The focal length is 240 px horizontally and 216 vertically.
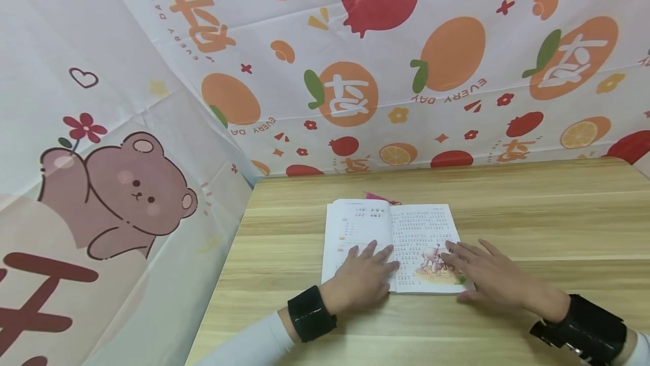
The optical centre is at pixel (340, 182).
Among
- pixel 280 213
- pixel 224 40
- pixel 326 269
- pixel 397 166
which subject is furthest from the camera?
pixel 397 166

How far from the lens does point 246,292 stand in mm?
488

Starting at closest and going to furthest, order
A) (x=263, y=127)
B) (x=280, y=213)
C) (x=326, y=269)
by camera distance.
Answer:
(x=326, y=269)
(x=263, y=127)
(x=280, y=213)

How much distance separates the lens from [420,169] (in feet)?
2.26

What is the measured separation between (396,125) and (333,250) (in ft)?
1.11

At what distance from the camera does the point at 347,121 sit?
536 millimetres

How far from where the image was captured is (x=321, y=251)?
1.740 feet

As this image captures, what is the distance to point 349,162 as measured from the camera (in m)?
0.67

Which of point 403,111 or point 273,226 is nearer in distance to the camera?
point 403,111

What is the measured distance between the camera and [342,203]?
580 mm

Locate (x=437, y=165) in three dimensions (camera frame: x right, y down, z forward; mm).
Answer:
(274, -53, 676)

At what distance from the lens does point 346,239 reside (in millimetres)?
526

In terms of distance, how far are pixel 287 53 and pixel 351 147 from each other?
0.904 ft

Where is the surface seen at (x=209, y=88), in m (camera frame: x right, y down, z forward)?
(-0.260, -0.206, 0.476)

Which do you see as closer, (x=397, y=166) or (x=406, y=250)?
(x=406, y=250)

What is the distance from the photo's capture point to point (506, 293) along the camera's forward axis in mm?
339

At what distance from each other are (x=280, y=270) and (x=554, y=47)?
0.68 metres

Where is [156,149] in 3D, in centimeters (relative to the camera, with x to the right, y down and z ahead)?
(-30.9, -6.0, 40.3)

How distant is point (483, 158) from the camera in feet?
2.14

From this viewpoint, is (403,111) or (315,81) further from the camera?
(403,111)

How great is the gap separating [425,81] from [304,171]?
16.05 inches

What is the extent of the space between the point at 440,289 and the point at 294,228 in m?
0.34

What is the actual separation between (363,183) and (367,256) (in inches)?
10.80
